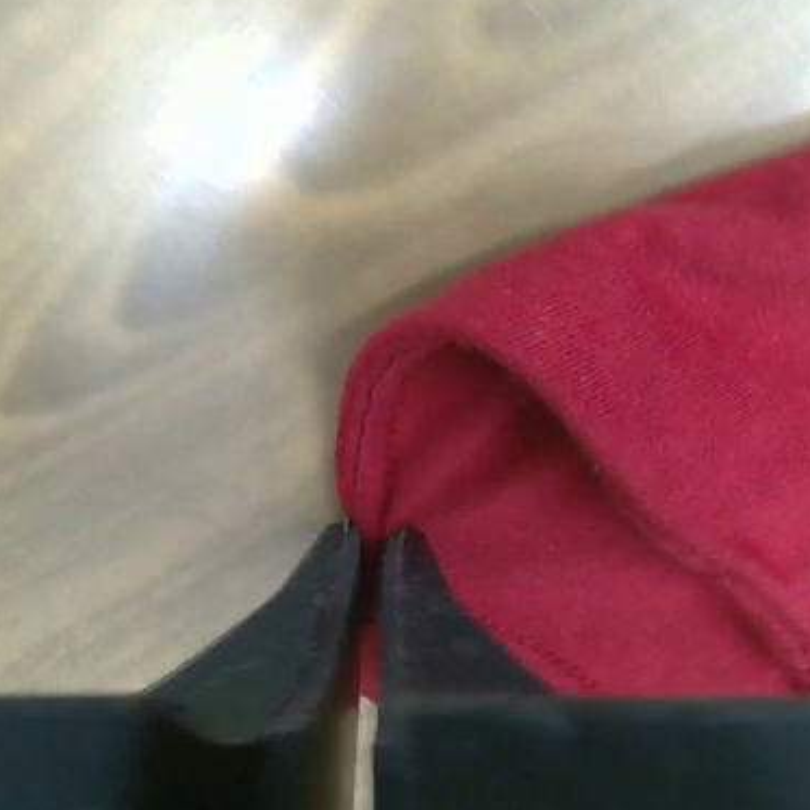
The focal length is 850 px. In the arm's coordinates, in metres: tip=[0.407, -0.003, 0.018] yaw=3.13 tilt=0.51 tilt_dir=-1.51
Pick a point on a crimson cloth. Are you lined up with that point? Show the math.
Crimson cloth: pixel (752, 394)
Going straight down, the gripper lands at: (377, 538)
Gap right in the picture ~ 0.060 m
Gap up in the picture ~ 0.030 m
Picture right, in the arm's axes = (cos(yaw), sin(yaw)) = (cos(3.13), sin(3.13)) = (-1.000, 0.012)
Picture up, in the arm's axes = (-sin(yaw), cos(yaw)) = (-0.012, -1.000)
Move = gap right * picture right + gap up * picture up = 0.060 * (-1.000, 0.012) + 0.030 * (-0.012, -1.000) = (-0.060, -0.029) m
Target = tip + move = (0.407, -0.003) + (-0.060, -0.029) = (0.347, -0.032) m
Length of the move = sqrt((-0.060)**2 + (-0.029)**2) = 0.067 m
Lined up (within 0.02 m)? 0.067 >= 0.02, so no
